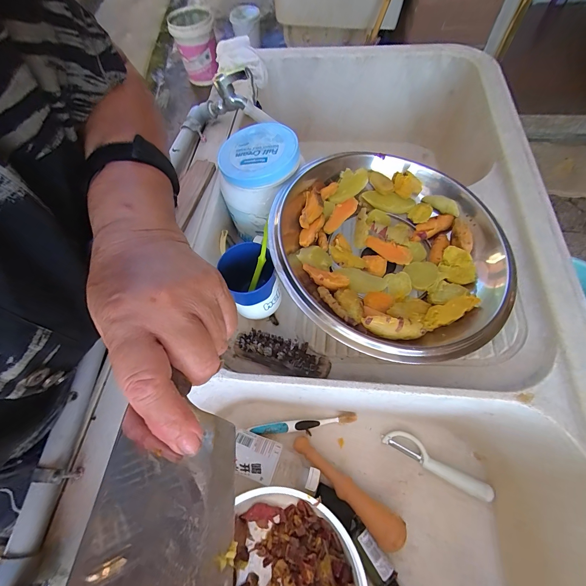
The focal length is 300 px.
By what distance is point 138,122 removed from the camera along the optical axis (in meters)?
0.266

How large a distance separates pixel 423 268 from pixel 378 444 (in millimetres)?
294

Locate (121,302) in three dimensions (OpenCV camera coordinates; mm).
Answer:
(-87, 5, 151)

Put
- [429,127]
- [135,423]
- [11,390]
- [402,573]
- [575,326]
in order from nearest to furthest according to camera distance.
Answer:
[135,423] → [11,390] → [575,326] → [402,573] → [429,127]

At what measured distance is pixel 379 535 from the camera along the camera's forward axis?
1.342ft

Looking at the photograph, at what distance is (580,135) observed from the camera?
151.2cm

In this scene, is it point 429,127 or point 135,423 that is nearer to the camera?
point 135,423

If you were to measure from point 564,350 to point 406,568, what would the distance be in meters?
0.365

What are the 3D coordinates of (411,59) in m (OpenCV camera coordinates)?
(0.262, -0.514, 0.654)

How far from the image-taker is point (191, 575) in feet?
0.394

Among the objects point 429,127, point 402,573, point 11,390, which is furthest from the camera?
point 429,127

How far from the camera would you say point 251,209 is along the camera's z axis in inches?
17.59

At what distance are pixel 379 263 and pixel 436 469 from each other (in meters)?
0.323

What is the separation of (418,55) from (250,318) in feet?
2.230

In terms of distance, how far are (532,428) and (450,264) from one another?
0.216m

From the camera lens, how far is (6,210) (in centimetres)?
16.9

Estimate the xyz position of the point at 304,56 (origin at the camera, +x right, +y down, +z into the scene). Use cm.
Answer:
(2.6, -54.1, 67.8)

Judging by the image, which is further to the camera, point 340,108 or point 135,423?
point 340,108

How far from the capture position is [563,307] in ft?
1.185

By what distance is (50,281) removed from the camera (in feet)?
0.640

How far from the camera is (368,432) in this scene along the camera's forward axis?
493 millimetres

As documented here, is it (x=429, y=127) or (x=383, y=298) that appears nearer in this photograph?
(x=383, y=298)

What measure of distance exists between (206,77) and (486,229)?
2.596 m
